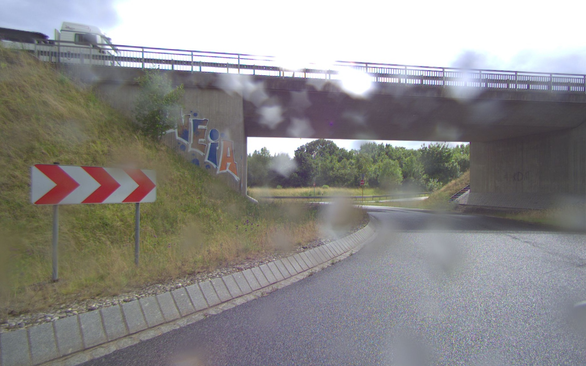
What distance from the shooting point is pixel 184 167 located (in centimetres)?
1118

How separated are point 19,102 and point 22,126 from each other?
91 centimetres

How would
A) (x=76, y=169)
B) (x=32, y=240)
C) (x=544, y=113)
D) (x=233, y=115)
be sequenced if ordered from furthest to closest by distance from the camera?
(x=544, y=113)
(x=233, y=115)
(x=32, y=240)
(x=76, y=169)

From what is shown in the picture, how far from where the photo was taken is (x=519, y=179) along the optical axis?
75.5ft

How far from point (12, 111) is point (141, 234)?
5.45 m

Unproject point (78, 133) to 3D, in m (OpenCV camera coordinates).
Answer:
(-6.44, -1.43, 9.12)

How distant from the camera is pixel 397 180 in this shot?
6738cm

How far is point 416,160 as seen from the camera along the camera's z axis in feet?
252

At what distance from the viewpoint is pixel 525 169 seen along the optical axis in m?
22.5

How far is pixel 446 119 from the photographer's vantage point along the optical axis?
59.1 feet

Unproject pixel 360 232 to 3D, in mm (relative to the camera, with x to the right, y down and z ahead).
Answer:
(1927, 1341, 8562)

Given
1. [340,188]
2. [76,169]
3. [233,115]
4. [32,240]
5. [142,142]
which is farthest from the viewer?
[340,188]

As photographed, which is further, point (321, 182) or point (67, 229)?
point (321, 182)

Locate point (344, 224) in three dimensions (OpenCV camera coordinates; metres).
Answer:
(1.62, 1.24, 9.43)

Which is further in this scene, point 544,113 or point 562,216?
point 544,113

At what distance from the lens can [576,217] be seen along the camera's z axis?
576 inches

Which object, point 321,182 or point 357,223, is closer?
point 357,223

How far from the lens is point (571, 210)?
15.7 m

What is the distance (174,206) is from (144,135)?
4.54m

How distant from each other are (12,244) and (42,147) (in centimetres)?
360

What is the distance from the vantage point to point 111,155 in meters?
9.03

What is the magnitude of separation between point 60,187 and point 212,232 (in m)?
4.09

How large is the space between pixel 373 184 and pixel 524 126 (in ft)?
160
